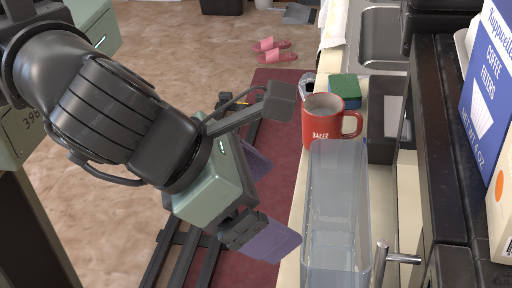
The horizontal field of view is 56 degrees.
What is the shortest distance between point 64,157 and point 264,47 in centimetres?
135.0

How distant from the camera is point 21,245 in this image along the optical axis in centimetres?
101.5

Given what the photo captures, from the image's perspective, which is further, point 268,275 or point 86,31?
point 268,275

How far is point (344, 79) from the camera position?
1074 millimetres

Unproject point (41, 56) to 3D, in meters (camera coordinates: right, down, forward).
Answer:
(-0.170, -0.069, 0.385)

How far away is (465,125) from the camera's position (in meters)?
0.53

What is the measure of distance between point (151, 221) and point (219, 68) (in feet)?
3.97

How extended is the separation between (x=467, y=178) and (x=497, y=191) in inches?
2.58

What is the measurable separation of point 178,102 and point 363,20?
144.8 centimetres

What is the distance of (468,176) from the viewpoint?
47.5 cm

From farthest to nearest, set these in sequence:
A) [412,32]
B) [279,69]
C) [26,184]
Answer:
[279,69] > [26,184] > [412,32]

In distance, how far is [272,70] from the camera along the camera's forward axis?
2.84m

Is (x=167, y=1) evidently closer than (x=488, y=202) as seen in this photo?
No

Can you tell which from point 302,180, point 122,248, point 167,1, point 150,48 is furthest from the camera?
point 167,1

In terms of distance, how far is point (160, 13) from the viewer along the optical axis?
3.56 m

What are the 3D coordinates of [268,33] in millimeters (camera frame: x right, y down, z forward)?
(83, -732, 3214)

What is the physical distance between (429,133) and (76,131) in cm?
36.9

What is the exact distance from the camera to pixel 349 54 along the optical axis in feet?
3.98

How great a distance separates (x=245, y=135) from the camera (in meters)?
2.39

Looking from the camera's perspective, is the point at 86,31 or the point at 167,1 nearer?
the point at 86,31

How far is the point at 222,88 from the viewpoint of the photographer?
2.74 m

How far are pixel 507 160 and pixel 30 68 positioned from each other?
388 mm

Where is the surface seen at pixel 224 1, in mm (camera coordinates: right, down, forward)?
(-219, -993, 3382)
